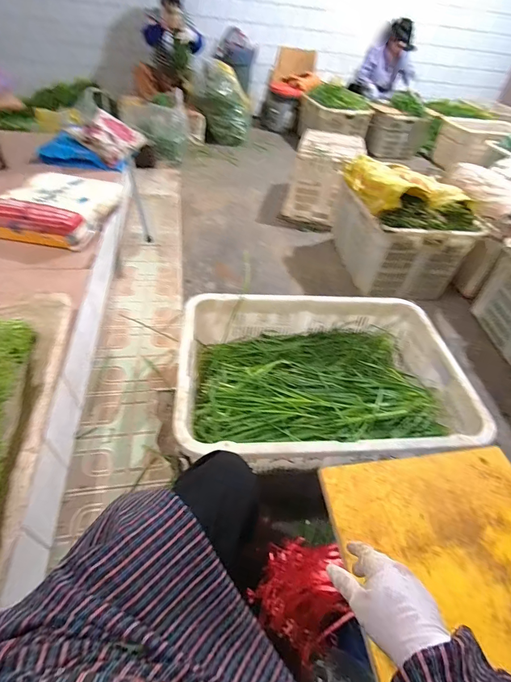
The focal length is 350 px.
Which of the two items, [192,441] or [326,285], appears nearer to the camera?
[192,441]

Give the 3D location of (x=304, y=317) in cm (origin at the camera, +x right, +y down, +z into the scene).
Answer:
(14.5, -6.9, 102.8)

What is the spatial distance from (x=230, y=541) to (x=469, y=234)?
5.005 feet

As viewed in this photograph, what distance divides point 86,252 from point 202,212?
53.12 inches

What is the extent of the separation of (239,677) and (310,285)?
1.578 m

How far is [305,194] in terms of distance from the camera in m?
2.241

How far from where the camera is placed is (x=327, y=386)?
93.5cm

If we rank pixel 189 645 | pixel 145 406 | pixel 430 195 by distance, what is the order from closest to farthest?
1. pixel 189 645
2. pixel 145 406
3. pixel 430 195

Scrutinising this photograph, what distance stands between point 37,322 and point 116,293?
426 millimetres

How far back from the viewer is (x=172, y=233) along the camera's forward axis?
5.346 feet

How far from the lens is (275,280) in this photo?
70.44 inches

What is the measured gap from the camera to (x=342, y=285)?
177.9 cm

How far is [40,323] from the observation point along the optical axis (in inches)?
31.03

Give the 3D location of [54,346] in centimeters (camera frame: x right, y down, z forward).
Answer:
(-42.2, 1.3, 72.6)

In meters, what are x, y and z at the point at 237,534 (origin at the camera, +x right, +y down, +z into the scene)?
(-0.026, 0.271, 0.484)

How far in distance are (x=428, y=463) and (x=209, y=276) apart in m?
1.290

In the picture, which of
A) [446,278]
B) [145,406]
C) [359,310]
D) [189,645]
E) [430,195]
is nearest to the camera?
[189,645]

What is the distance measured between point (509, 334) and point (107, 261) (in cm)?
162.8

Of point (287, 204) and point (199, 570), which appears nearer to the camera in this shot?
point (199, 570)

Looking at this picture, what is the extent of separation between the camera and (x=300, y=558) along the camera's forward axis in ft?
1.803

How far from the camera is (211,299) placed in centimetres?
96.3

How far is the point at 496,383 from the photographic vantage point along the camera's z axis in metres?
1.475

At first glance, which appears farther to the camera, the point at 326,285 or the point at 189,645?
the point at 326,285
